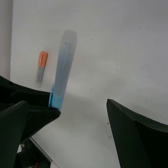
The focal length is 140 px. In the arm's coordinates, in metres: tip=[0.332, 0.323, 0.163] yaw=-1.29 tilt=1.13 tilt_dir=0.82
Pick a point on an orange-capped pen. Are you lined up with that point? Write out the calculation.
Orange-capped pen: at (41, 66)
Going straight down, the gripper lands at: (125, 95)
Gap right in the image ≈ -0.251 m
Gap up in the image ≈ 0.080 m
Image right, in the arm's axes = (cos(yaw), sin(yaw)) = (cos(-1.29), sin(-1.29)) = (0.277, -0.961)
Image up, in the arm's axes = (-sin(yaw), cos(yaw)) = (0.961, 0.277)
Move = gap right * image right + gap up * image up = -0.251 * (0.277, -0.961) + 0.080 * (0.961, 0.277) = (0.007, 0.263) m
Target = tip + move = (0.332, 0.323) + (0.007, 0.263) = (0.339, 0.586) m
Length of the move = sqrt(0.007^2 + 0.263^2) = 0.263 m
Lined up (within 0.02 m)? 0.263 >= 0.02, so no
